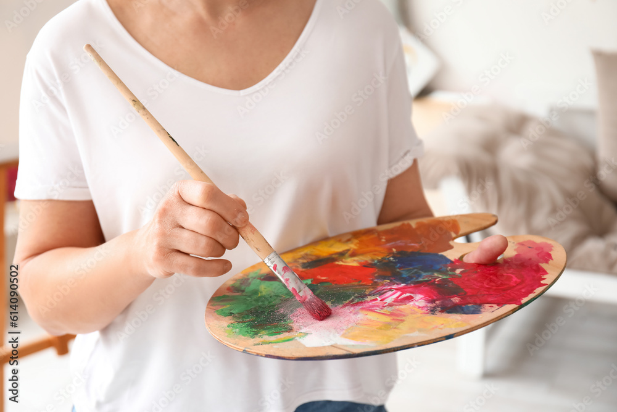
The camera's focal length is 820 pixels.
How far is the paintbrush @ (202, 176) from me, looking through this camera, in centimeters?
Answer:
77.0 centimeters
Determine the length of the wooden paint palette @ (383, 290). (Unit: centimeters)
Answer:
34.9 centimeters
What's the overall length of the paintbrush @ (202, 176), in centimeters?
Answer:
34.0 centimeters
